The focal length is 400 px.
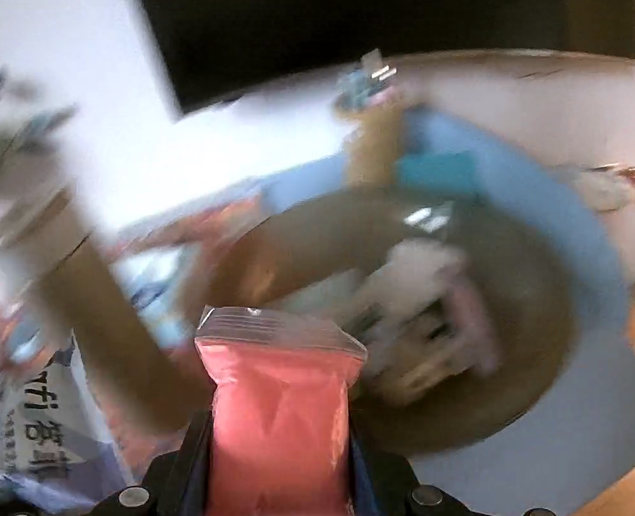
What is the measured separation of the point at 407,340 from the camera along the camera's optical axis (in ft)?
0.941

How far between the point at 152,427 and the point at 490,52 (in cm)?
71.6

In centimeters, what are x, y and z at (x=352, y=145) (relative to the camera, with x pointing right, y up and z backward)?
(4.9, 15.3, -52.0)

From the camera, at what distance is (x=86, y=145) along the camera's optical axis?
21.67 inches

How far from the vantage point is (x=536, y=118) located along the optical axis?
0.765 metres

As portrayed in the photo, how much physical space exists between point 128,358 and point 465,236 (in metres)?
0.314

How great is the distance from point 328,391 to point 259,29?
490 millimetres

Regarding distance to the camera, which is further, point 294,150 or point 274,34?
point 294,150

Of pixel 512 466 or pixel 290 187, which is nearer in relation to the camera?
pixel 512 466

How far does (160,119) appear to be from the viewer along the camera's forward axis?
0.579 meters

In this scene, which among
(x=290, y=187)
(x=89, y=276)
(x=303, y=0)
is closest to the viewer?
(x=89, y=276)

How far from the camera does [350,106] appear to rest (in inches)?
20.05

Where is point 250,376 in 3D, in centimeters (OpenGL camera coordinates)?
(-1.8, -3.2, -10.2)

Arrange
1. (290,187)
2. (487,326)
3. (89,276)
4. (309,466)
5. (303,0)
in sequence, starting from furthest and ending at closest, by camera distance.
1. (290,187)
2. (303,0)
3. (487,326)
4. (89,276)
5. (309,466)

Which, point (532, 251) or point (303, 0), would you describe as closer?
point (532, 251)

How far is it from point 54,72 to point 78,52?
1.96 inches

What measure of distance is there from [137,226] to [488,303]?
547 millimetres

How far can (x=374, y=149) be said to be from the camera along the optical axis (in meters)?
0.509

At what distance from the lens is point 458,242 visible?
14.68 inches

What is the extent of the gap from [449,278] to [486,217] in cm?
7.6

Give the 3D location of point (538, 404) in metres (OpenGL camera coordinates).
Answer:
(0.176, -0.106, -0.259)

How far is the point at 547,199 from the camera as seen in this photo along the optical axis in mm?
383

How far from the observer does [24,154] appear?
1.663 ft
